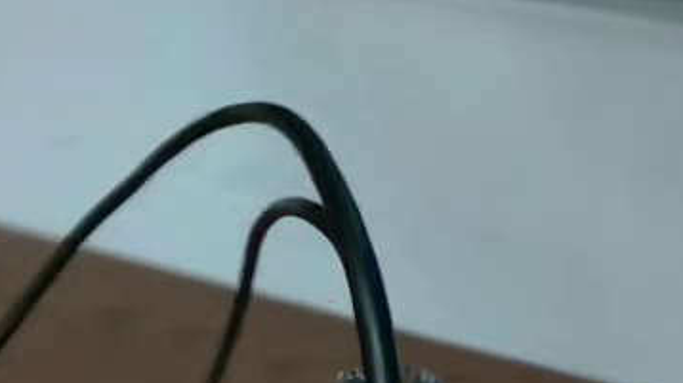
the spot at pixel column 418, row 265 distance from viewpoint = 65 cm.
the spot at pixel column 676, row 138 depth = 51 cm.
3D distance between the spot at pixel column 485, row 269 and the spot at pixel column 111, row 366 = 39 cm.
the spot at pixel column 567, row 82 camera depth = 53 cm.
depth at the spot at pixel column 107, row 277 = 77 cm.
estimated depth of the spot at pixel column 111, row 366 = 63 cm.
